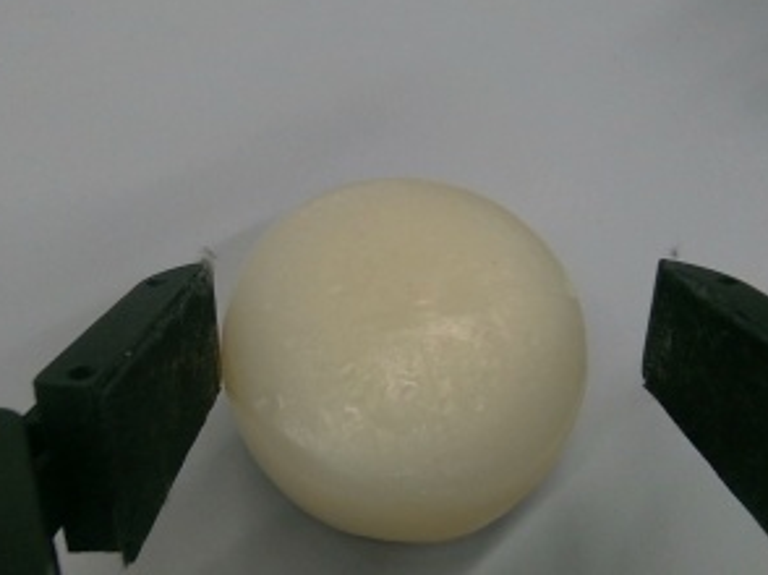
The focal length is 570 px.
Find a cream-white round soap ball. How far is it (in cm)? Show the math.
Position in the image: (406, 333)
Opposite edges: (223, 360), (583, 360)
Apparent span = 583 - 223 = 360 px
True span ~ 6.3 cm
Distance from the camera = focal length * true span / apparent span = 570 * 6.3 / 360 = 10.0 cm
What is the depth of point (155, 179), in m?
0.151
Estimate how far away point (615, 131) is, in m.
0.172
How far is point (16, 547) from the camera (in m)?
0.047
